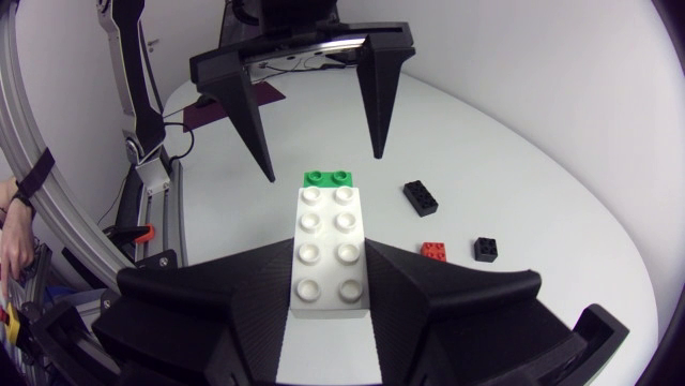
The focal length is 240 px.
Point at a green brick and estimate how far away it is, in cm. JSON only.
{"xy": [317, 178], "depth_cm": 15.5}
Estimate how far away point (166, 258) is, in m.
0.263
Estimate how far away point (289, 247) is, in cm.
9.7
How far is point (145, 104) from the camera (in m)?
0.313
